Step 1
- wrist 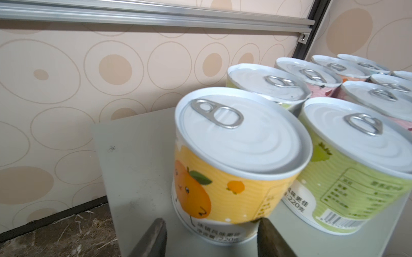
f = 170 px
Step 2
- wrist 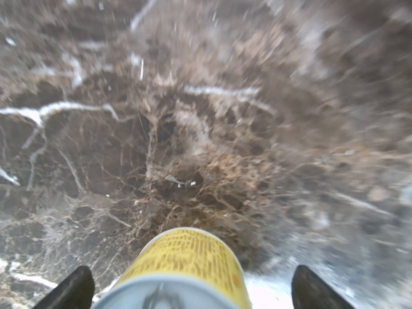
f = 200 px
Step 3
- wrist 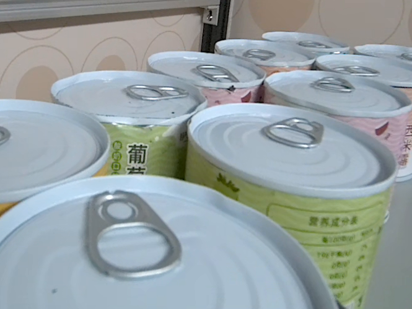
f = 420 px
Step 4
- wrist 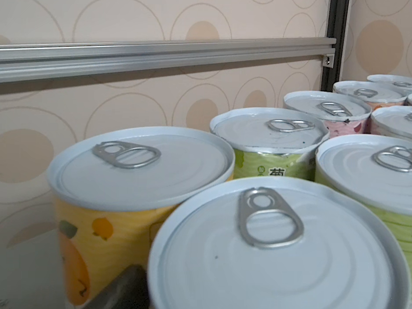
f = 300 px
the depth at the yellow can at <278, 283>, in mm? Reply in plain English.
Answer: Somewhere near 81 mm.
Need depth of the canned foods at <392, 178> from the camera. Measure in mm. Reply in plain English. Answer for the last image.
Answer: The canned foods at <392, 178> sits about 125 mm away.
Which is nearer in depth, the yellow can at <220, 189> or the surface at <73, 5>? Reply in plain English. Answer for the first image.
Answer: The yellow can at <220, 189>.
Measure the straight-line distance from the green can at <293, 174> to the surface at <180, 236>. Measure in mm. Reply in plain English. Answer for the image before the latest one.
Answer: 62 mm
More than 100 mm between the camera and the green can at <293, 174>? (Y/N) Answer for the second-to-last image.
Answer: Y
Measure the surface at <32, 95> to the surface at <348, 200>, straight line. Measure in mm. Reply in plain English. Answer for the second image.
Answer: Best guess: 222 mm.
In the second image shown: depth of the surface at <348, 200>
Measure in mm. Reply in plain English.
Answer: It's roughly 129 mm from the lens.
